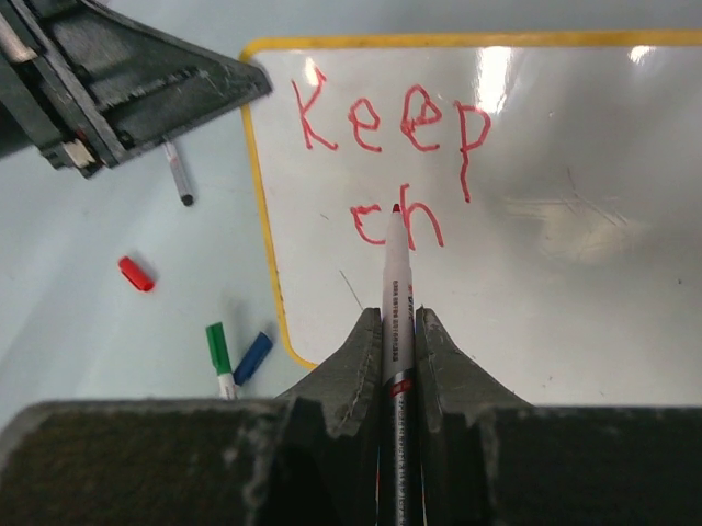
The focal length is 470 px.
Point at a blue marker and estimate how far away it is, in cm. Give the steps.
Pixel: (261, 345)
Endpoints: (236, 382), (268, 336)
Size in pixels = √((268 - 236)² + (382 - 336)²) = 56 px
Physical size ≈ 4.1 cm
Distance from the camera = focal length × physical size / size in pixels = 470 × 4.1 / 56 = 34.4 cm
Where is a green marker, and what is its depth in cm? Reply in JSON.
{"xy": [213, 331], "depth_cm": 35.6}
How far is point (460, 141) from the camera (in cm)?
23.2
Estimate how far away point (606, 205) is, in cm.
22.4
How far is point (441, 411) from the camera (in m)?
0.071
